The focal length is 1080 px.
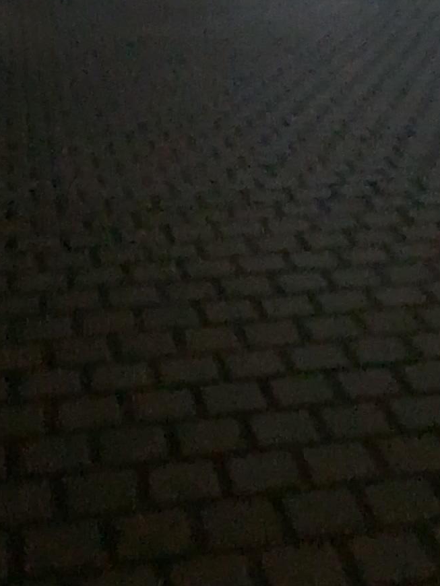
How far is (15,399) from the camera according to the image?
3042 mm

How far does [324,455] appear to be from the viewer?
8.99ft

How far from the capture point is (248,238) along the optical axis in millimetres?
4250

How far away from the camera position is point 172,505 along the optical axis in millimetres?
2554

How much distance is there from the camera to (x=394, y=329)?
344 cm

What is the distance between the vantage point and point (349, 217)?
444 centimetres

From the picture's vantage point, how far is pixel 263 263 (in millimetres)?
4000

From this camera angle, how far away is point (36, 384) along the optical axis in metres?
3.13

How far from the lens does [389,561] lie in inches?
91.5
